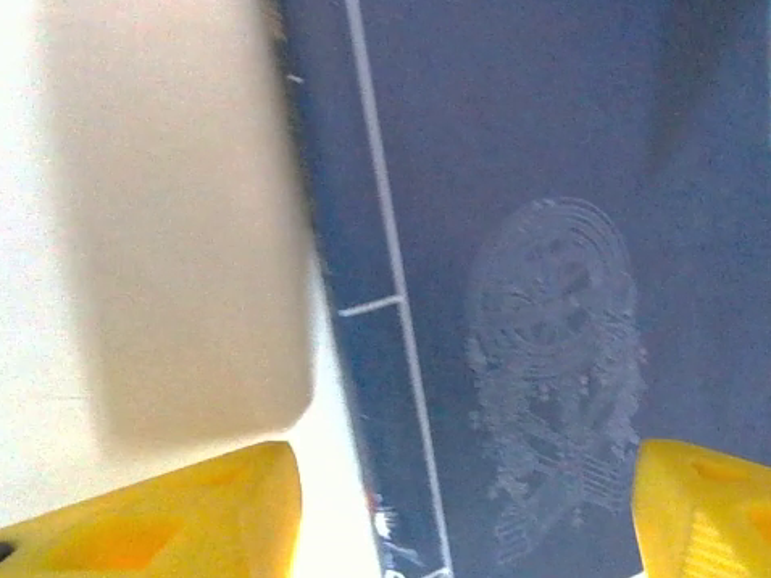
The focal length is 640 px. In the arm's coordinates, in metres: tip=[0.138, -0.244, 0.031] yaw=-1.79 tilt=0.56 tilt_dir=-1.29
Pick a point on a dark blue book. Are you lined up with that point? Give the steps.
Dark blue book: at (618, 97)
Where the gripper would land: (438, 446)
Error right in the picture ~ 0.032 m
Error up in the picture ~ 0.054 m
Picture right, in the arm's axes = (cos(yaw), sin(yaw)) = (cos(-1.79), sin(-1.79)) = (-0.217, -0.976)
Picture up, in the arm's axes = (-sin(yaw), cos(yaw)) = (0.976, -0.217)
Move = error right * picture right + error up * picture up = 0.032 * (-0.217, -0.976) + 0.054 * (0.976, -0.217) = (0.046, -0.043) m
Goal = tip + move = (0.138, -0.244) + (0.046, -0.043) = (0.184, -0.287) m
Distance to move = sqrt(0.046**2 + (-0.043)**2) = 0.063 m
Lined up (within 0.02 m)? 0.063 >= 0.02, so no
